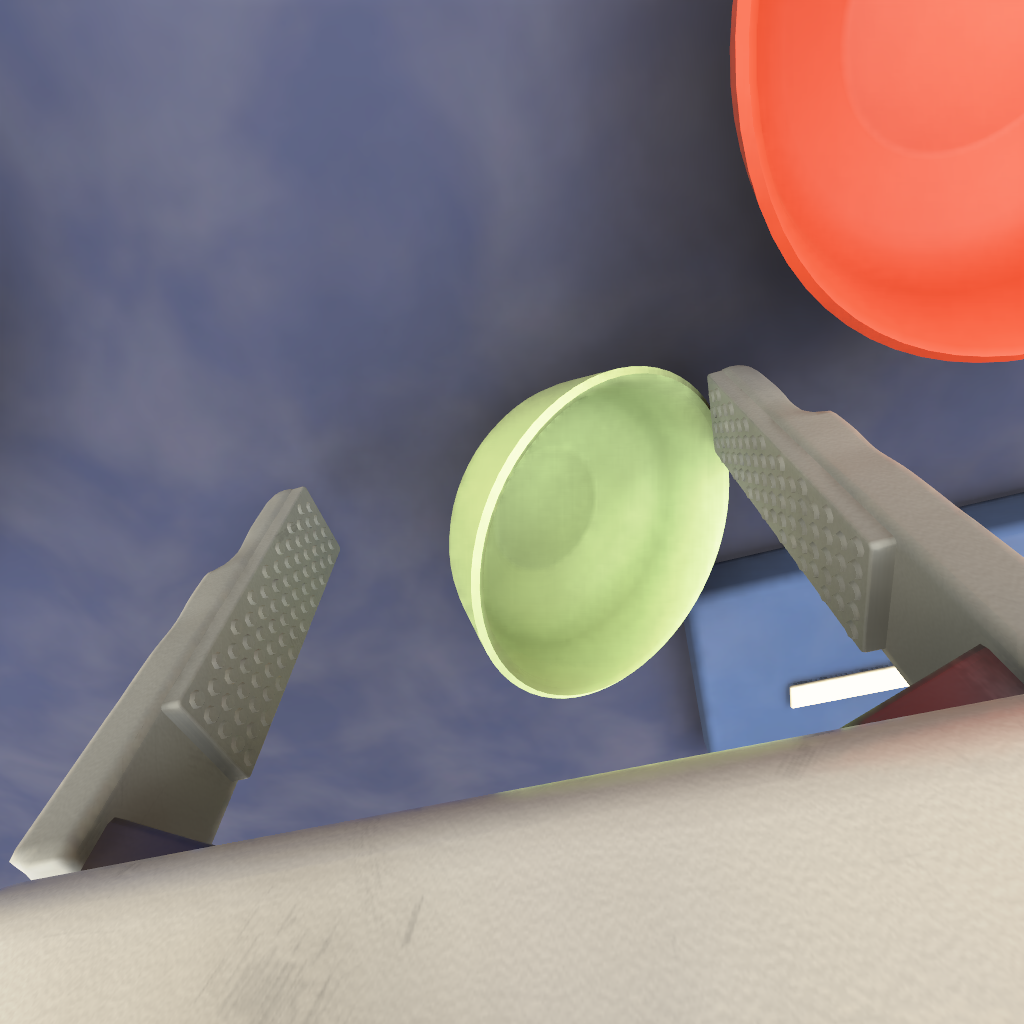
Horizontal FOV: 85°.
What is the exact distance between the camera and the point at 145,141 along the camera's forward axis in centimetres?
12.4

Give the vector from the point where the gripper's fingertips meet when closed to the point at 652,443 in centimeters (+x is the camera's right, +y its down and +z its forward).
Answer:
(4.1, -0.8, 1.4)

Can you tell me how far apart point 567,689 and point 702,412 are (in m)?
0.08

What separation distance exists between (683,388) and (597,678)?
77 millimetres

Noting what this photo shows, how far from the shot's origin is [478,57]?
11.7cm

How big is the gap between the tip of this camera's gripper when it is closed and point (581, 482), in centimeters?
2.8

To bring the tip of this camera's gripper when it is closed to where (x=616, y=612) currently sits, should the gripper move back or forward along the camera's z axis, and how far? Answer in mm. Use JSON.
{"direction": "forward", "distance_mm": 21}

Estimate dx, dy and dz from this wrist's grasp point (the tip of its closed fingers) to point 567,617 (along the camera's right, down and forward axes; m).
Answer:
(0.017, 0.042, 0.019)

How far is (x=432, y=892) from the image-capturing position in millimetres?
42

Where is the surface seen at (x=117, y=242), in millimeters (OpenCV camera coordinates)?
(-95, -65, 134)

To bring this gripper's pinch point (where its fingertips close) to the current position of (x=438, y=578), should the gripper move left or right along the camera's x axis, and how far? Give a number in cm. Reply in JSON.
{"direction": "left", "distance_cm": 2.4}

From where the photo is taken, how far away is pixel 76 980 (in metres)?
0.04

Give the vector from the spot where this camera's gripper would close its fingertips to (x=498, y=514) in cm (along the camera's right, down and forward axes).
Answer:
(-0.3, 1.2, 0.4)

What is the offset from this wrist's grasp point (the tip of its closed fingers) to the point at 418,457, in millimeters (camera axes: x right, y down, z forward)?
(-27, -5, 22)

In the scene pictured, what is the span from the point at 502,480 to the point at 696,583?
0.08 m

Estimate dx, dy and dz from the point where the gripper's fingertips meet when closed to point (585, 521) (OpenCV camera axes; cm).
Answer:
(2.3, 1.4, 2.3)

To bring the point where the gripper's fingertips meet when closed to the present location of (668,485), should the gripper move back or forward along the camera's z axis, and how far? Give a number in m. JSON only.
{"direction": "forward", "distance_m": 0.019}

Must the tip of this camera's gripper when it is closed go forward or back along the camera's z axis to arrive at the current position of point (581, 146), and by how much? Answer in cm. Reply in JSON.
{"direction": "back", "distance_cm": 2.0}

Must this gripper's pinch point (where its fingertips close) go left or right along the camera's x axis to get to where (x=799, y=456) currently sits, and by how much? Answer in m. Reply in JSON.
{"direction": "right", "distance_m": 0.050}

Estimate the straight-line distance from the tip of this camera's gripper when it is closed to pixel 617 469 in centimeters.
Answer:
3.8
